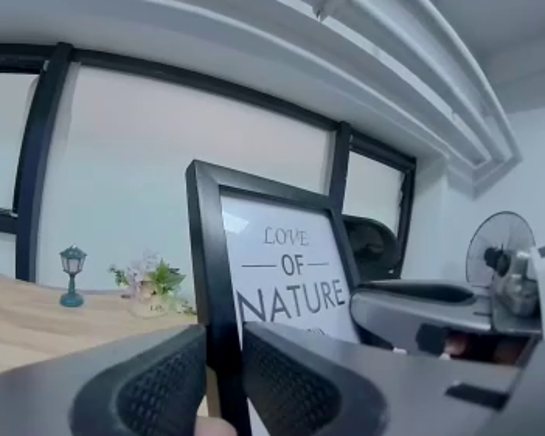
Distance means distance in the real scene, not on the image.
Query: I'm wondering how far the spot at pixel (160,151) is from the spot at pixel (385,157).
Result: 157.4cm
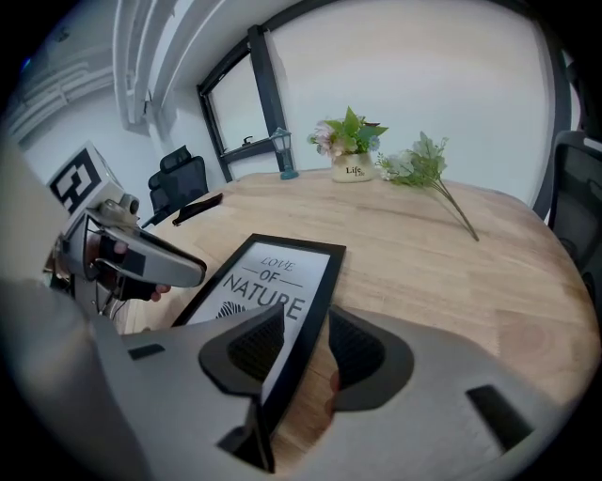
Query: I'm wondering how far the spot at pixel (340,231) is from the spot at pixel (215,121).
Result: 176.0cm
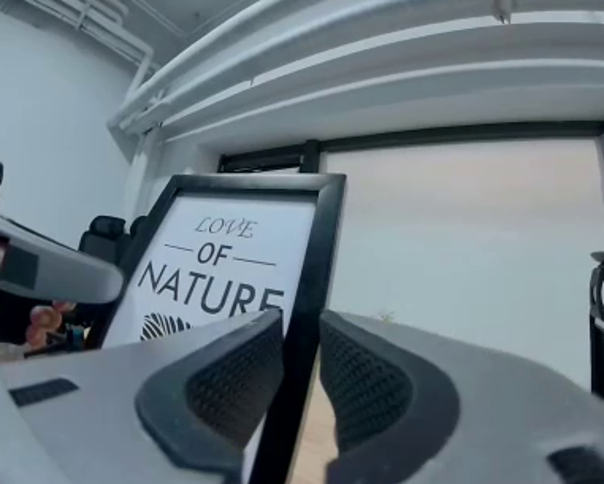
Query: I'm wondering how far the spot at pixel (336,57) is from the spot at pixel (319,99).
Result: 24.2cm
